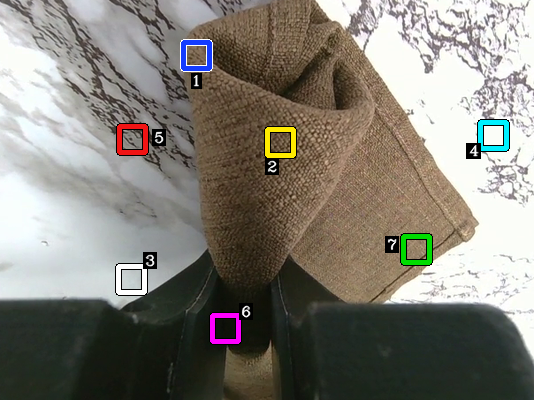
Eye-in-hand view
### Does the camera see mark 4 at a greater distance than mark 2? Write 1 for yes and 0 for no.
1

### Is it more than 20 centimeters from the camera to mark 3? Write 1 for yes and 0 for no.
0

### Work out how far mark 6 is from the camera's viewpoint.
10.8 centimeters.

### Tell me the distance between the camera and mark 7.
20.8 centimeters.

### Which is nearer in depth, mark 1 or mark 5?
Mark 1.

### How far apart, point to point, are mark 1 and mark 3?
10.1 centimeters.

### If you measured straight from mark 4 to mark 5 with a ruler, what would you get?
17.0 centimeters.

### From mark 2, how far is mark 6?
6.0 centimeters.

